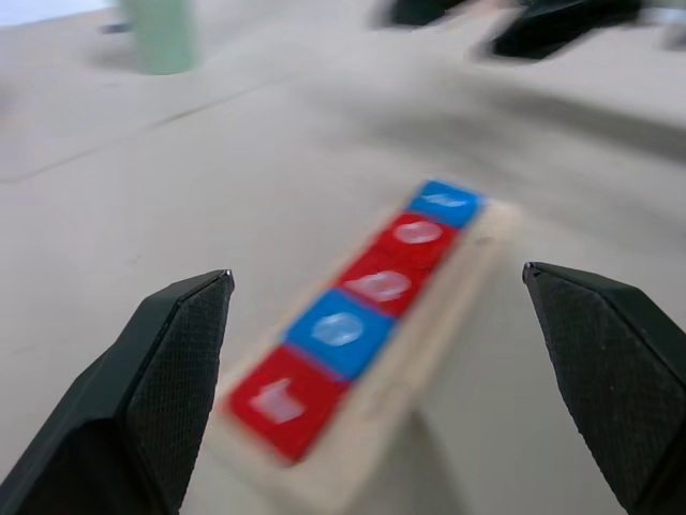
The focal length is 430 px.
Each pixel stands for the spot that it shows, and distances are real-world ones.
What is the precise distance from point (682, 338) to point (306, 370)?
109 mm

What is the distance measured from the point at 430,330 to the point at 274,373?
0.062m

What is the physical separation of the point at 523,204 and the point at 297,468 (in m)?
0.176

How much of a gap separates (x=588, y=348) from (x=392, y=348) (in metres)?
0.088

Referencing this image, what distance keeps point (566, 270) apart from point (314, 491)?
0.303 feet

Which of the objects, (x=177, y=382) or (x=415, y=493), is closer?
(x=177, y=382)

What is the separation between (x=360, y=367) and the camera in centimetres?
14.9

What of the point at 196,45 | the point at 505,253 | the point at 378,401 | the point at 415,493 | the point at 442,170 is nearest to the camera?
the point at 415,493

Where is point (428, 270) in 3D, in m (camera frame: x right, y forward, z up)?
(0.036, 0.183, -0.005)

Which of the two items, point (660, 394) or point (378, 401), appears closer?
point (660, 394)

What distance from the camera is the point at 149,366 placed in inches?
2.45

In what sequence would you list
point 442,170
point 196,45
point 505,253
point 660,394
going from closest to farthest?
point 660,394, point 505,253, point 442,170, point 196,45

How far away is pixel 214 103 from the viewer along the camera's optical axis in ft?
1.086

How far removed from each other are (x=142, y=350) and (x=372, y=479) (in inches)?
3.52

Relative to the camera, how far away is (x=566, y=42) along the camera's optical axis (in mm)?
194

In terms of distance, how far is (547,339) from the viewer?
93 millimetres

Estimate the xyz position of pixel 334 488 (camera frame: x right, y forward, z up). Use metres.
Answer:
(-0.003, 0.123, -0.068)

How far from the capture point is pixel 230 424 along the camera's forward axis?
138 mm

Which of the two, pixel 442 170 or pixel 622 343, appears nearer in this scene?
pixel 622 343

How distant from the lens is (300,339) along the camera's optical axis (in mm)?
156

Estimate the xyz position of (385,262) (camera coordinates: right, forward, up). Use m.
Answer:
(0.018, 0.185, -0.001)

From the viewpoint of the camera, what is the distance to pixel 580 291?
8.0cm

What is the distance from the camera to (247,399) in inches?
5.55
